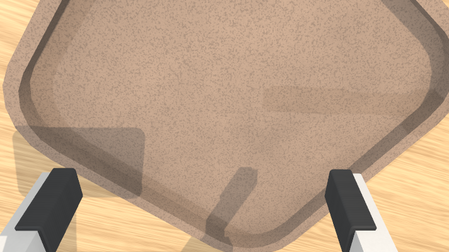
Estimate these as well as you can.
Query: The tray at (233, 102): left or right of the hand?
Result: right
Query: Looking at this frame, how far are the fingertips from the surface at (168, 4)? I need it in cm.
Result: 9.3 cm
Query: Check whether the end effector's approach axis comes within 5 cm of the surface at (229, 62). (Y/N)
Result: Y
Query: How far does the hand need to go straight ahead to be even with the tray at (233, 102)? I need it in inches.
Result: 3.0 in
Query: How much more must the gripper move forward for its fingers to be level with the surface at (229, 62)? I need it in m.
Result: 0.078 m
